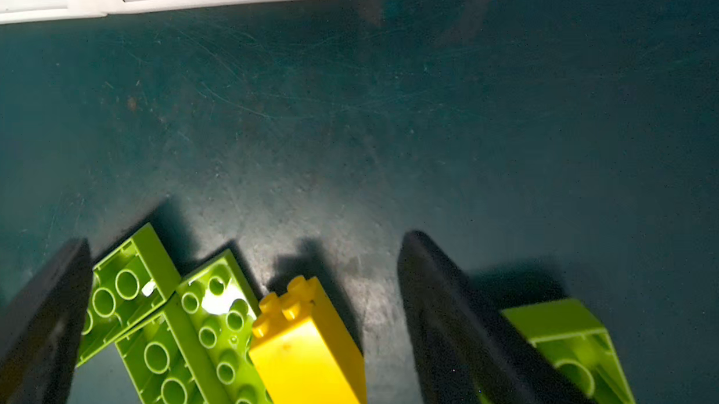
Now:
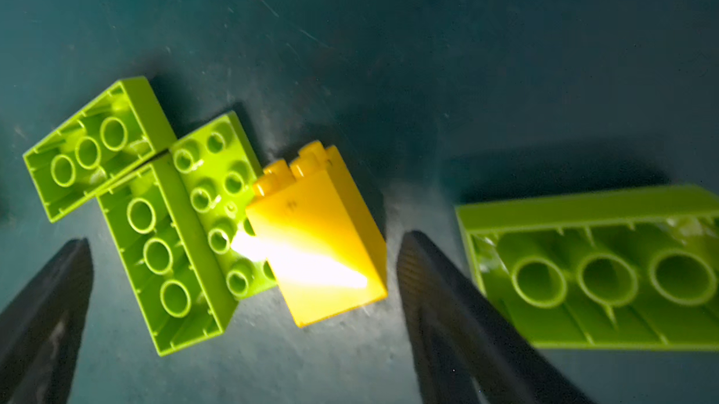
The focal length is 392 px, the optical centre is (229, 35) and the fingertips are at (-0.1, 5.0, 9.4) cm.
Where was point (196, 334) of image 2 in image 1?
out of view
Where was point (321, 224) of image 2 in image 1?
[312, 367]
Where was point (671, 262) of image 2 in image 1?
[568, 368]
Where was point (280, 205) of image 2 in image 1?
[277, 348]
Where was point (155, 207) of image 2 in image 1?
[168, 348]
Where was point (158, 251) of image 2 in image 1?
[173, 388]
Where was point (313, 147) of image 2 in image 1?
[299, 285]
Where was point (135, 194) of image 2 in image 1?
[149, 337]
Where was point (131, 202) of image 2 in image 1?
[147, 346]
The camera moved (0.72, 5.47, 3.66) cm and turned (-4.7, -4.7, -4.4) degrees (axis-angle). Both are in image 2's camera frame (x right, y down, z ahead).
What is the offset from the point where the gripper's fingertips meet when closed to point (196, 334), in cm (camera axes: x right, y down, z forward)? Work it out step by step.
Same point in image 1: out of view, so can't triangulate
Depth ≈ 15.1 cm
Right of the camera ≈ -1.3 cm
Down from the camera ≈ 10.8 cm
From the fingertips = (right, down, depth) - fingertips = (-1.3, 10.8, 15.1) - (-0.1, 5.0, 9.4) = (-1.2, 5.8, 5.7) cm
Between the fingers? no
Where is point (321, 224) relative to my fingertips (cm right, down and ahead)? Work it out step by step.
Same point in image 1: (312, 367)
Lens distortion: small, but non-square pixels can throw off triangulation
Depth ≈ 12.5 cm
Right of the camera ≈ 2.9 cm
Down from the camera ≈ 5.7 cm
From the fingertips = (right, down, depth) - fingertips = (2.9, 5.7, 12.5) - (-0.1, 5.0, 9.4) = (3.0, 0.7, 3.1) cm
Between the fingers? no
